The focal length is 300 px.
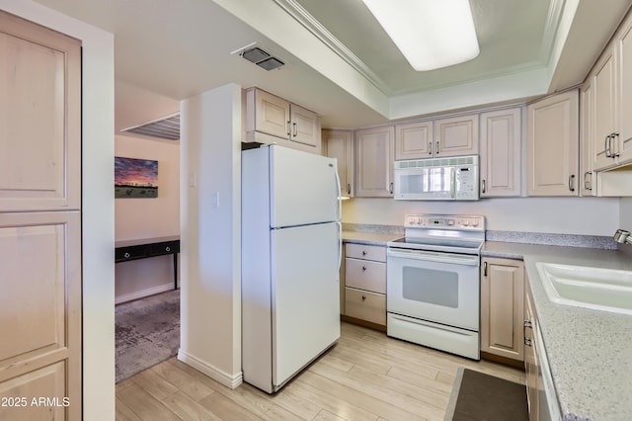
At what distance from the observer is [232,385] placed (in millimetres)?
2160

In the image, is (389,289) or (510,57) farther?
(389,289)

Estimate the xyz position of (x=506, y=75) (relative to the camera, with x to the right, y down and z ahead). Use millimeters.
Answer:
(1618, -1147, 2516)

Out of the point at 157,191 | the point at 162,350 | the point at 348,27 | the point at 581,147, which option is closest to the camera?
the point at 348,27

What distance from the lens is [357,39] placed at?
1.99 metres

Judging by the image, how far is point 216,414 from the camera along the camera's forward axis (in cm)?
189

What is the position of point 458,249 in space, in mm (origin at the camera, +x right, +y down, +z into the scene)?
(1225, 335, 2537)

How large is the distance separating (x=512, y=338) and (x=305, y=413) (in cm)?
173

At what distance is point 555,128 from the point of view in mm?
2367

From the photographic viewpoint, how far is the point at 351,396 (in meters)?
2.06

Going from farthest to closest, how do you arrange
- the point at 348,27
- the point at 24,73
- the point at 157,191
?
the point at 157,191
the point at 348,27
the point at 24,73

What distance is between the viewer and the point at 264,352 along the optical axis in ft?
6.93

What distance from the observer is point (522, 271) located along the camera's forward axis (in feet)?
7.58

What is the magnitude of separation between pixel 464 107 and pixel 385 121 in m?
0.76

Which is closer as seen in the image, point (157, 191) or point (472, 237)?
point (472, 237)

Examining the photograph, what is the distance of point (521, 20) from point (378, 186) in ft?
6.20

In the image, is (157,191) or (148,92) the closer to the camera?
(148,92)

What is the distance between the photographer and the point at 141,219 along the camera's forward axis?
4184 millimetres

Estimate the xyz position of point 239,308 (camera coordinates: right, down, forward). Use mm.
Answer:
(-574, 738, 2219)

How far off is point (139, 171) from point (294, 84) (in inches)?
121

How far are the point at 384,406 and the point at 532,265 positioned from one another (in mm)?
1333

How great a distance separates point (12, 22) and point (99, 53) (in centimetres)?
31

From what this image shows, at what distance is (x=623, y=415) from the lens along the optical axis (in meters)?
0.58
